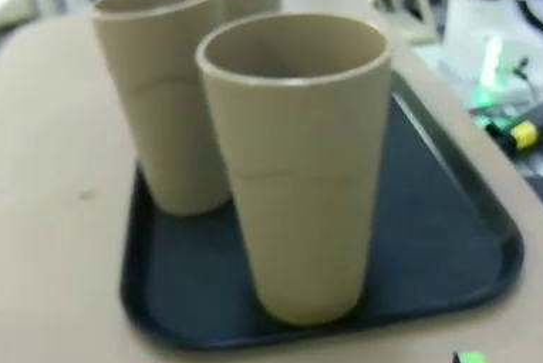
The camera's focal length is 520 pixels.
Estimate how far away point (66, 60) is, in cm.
67.4
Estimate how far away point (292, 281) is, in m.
0.272
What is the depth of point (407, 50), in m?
0.591
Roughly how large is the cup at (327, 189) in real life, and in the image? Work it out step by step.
Actual size ≈ 16.3 cm
Edge pixels: (283, 14), (356, 300)
Size in the image = √((356 − 283)² + (300 − 14)²) = 295 px
